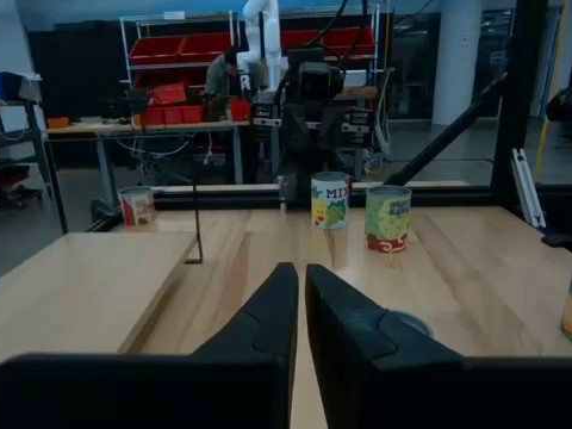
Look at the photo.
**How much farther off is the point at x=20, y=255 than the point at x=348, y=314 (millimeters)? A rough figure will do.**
2512 mm

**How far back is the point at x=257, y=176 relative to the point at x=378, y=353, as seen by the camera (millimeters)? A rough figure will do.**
3222 mm

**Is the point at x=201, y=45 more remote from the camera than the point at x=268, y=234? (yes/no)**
yes

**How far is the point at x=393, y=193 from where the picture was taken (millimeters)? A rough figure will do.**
566 mm

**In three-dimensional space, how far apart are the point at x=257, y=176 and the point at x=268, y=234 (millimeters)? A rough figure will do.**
2669 mm

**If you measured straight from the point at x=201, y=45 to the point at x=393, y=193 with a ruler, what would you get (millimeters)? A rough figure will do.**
4298 mm

